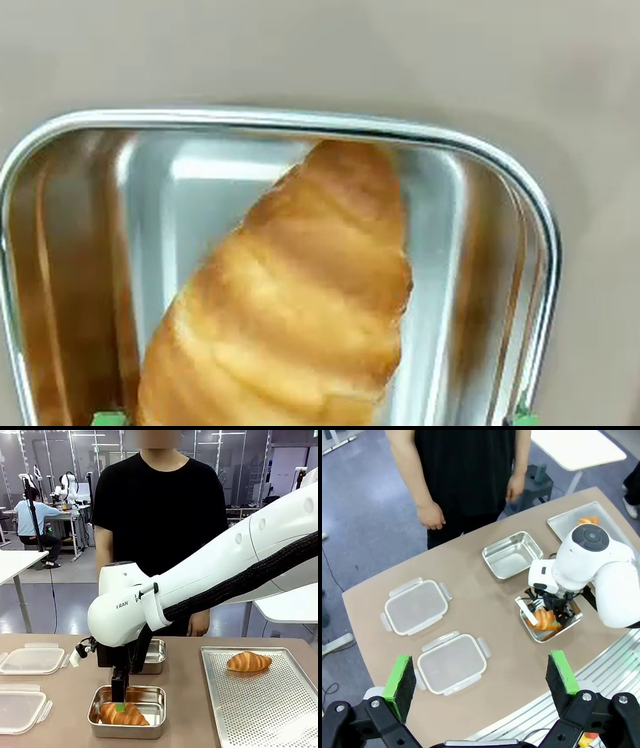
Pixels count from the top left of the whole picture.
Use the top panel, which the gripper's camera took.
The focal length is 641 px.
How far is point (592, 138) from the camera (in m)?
0.171
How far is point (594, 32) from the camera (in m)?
0.160
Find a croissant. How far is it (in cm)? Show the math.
Position in the image: (274, 340)
Opposite edges: (173, 301), (387, 384)
Size in pixels = sqrt((387 - 173)^2 + (384 - 301)^2) = 230 px
Actual size: about 6.0 cm
Distance from the camera = focal length * actual size / size in pixels = 641 * 6.0 / 230 = 16.7 cm
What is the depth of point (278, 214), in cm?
16.2
